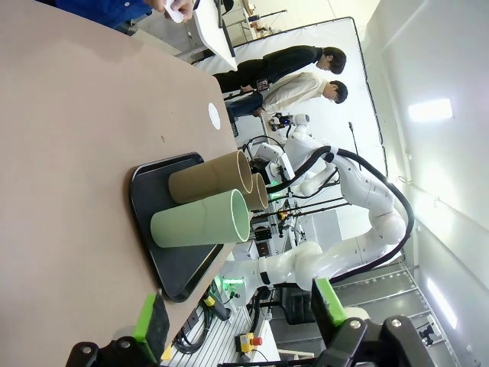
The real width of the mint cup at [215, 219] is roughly 7 cm.
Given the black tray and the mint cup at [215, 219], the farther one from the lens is the black tray.
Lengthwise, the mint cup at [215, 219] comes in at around 17 cm.
